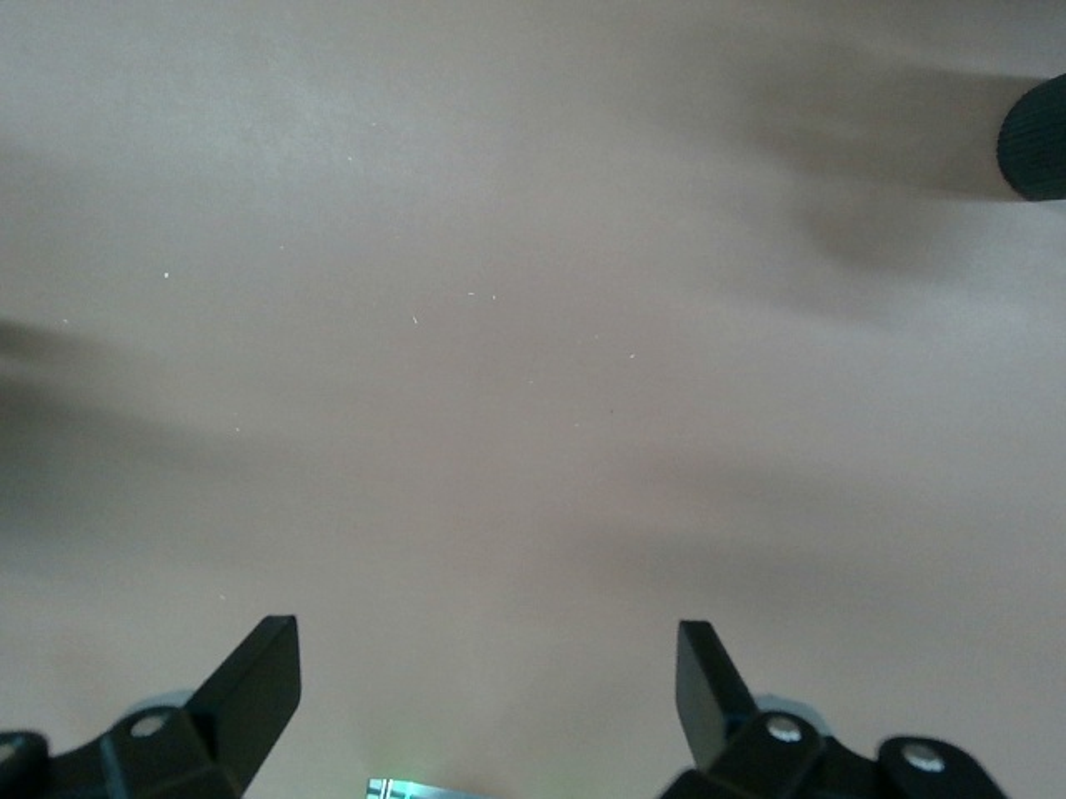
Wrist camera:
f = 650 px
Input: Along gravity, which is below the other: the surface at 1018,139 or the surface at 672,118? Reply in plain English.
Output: It's the surface at 672,118.
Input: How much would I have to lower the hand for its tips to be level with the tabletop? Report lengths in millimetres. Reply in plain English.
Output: The tips are 416 mm up.
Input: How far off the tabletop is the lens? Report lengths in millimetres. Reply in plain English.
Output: The camera is at 564 mm.
